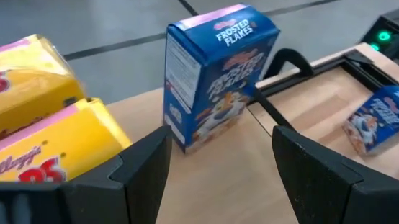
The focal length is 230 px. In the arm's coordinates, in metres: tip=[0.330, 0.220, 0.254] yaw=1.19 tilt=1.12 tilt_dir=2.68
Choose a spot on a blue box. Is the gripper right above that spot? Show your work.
Blue box: pixel (217, 73)
Going straight down, the gripper lands at: (195, 215)
Offset right in the picture: about -0.001 m
Offset up in the picture: about 0.053 m
Picture right, in the arm's axes = (cos(yaw), sin(yaw)) = (cos(1.19), sin(1.19)) = (0.372, 0.928)
Picture up, in the arm's axes = (-sin(yaw), cos(yaw)) = (-0.928, 0.372)
Move = offset right * picture right + offset up * picture up = -0.001 * (0.372, 0.928) + 0.053 * (-0.928, 0.372) = (-0.050, 0.019) m
Target = tip + move = (0.330, 0.220) + (-0.050, 0.019) = (0.280, 0.239) m
Distance to move = sqrt((-0.050)^2 + 0.019^2) = 0.053 m
Lined up (within 0.02 m)? 0.053 >= 0.02, so no
